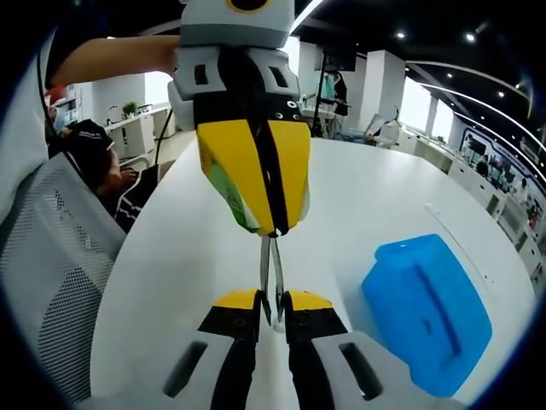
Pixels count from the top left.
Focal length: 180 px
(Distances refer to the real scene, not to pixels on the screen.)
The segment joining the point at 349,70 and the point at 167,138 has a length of three hundred sixty-six centimetres.
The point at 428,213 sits twenty-nine centimetres from the camera.
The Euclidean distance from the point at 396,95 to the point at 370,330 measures four hundred fifty-nine centimetres.
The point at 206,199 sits twenty-seven centimetres from the camera.
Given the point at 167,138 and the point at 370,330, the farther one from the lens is the point at 167,138.
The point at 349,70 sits one hundred twenty-one centimetres from the camera.
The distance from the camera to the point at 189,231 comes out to twenty-two centimetres.
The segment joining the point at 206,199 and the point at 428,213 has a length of forty-five centimetres.
